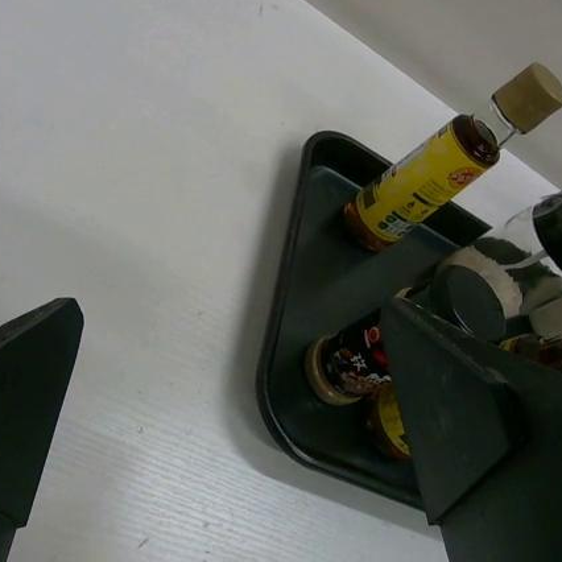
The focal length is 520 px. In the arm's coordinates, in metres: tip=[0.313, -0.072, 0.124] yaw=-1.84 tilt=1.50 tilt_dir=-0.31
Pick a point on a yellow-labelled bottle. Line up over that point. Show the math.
Yellow-labelled bottle: at (463, 149)
Spot straight below the gripper: (107, 413)
Offset right in the picture ≈ 0.151 m
Offset up in the picture ≈ 0.145 m
Picture right, in the arm's axes = (cos(yaw), sin(yaw)) = (cos(-1.84), sin(-1.84)) = (-0.266, -0.964)
Picture up, in the arm's axes = (-sin(yaw), cos(yaw)) = (0.964, -0.266)
Move = offset right × picture right + offset up × picture up = 0.151 × (-0.266, -0.964) + 0.145 × (0.964, -0.266) = (0.100, -0.184) m
Goal = tip + move = (0.313, -0.072) + (0.100, -0.184) = (0.413, -0.256) m
Length of the move = √(0.100² + (-0.184)²) = 0.209 m
Already lined up (within 0.02 m)? 0.209 ≥ 0.02, so no
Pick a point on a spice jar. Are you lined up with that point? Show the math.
Spice jar: at (347, 367)
Spot straight below the gripper: (107, 413)
Offset right in the picture ≈ 0.112 m
Offset up in the picture ≈ 0.032 m
Picture right, in the arm's axes = (cos(yaw), sin(yaw)) = (cos(-1.84), sin(-1.84)) = (-0.266, -0.964)
Picture up, in the arm's axes = (-sin(yaw), cos(yaw)) = (0.964, -0.266)
Move = offset right × picture right + offset up × picture up = 0.112 × (-0.266, -0.964) + 0.032 × (0.964, -0.266) = (0.001, -0.116) m
Goal = tip + move = (0.313, -0.072) + (0.001, -0.116) = (0.314, -0.188) m
Length of the move = √(0.001² + (-0.116)²) = 0.116 m
Lined up (within 0.02 m)? 0.116 ≥ 0.02, so no
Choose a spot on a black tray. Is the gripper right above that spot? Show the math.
Black tray: at (331, 281)
Spot straight below the gripper: (107, 413)
Offset right in the picture ≈ 0.134 m
Offset up in the picture ≈ 0.106 m
Picture right, in the arm's axes = (cos(yaw), sin(yaw)) = (cos(-1.84), sin(-1.84)) = (-0.266, -0.964)
Picture up, in the arm's axes = (-sin(yaw), cos(yaw)) = (0.964, -0.266)
Move = offset right × picture right + offset up × picture up = 0.134 × (-0.266, -0.964) + 0.106 × (0.964, -0.266) = (0.067, -0.157) m
Goal = tip + move = (0.313, -0.072) + (0.067, -0.157) = (0.380, -0.229) m
Length of the move = √(0.067² + (-0.157)²) = 0.171 m
Lined up (within 0.02 m)? 0.171 ≥ 0.02, so no
